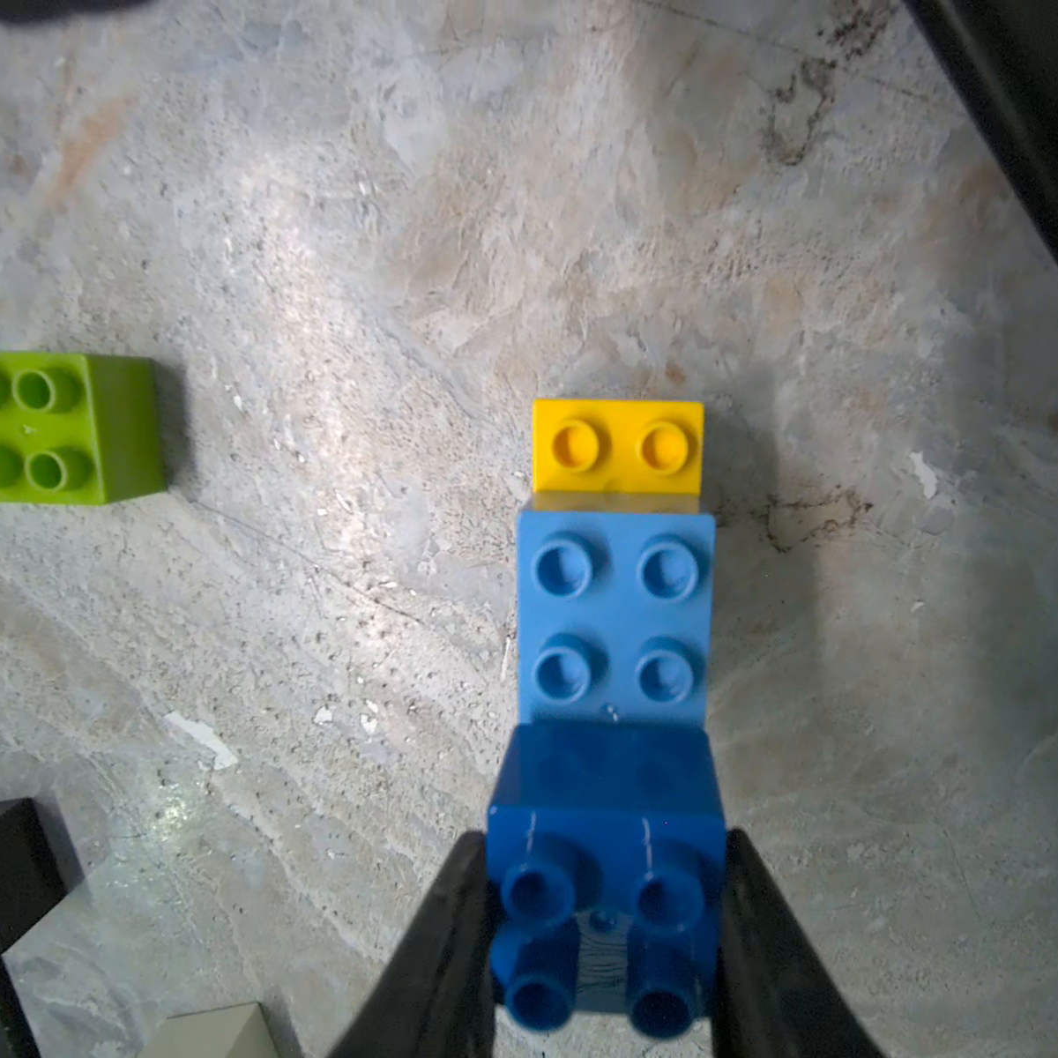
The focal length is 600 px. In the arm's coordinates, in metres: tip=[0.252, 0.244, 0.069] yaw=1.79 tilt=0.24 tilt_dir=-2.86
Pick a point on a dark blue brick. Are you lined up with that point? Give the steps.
Dark blue brick: at (606, 788)
Spot straight below the gripper: (597, 861)
Error right in the image ≈ 0.001 m
Error up in the image ≈ 0.020 m
Image right, in the arm's axes = (cos(yaw), sin(yaw)) = (cos(1.79), sin(1.79)) = (-0.217, 0.976)
Image up, in the arm's axes = (-sin(yaw), cos(yaw)) = (-0.976, -0.217)
Move = error right * image right + error up * image up = 0.001 * (-0.217, 0.976) + 0.020 * (-0.976, -0.217) = (-0.020, -0.003) m
New position = tip + move = (0.252, 0.244) + (-0.020, -0.003) = (0.232, 0.241) m
Length of the move = sqrt((-0.020)^2 + (-0.003)^2) = 0.02022 m
Lined up (within 0.02 m)? 0.02022 >= 0.02, so no
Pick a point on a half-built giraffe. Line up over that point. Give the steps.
Half-built giraffe: at (614, 615)
Spot straight below the gripper: (597, 861)
Error right in the image ≈ 0.003 m
Error up in the image ≈ 0.036 m
Image right, in the arm's axes = (cos(yaw), sin(yaw)) = (cos(1.79), sin(1.79)) = (-0.217, 0.976)
Image up, in the arm's axes = (-sin(yaw), cos(yaw)) = (-0.976, -0.217)
Move = error right * image right + error up * image up = 0.003 * (-0.217, 0.976) + 0.036 * (-0.976, -0.217) = (-0.036, -0.005) m
New position = tip + move = (0.252, 0.244) + (-0.036, -0.005) = (0.216, 0.239) m
Length of the move = sqrt((-0.036)^2 + (-0.005)^2) = 0.036 m
Lined up before moving (within 0.02 m)? 0.036 >= 0.02, so no
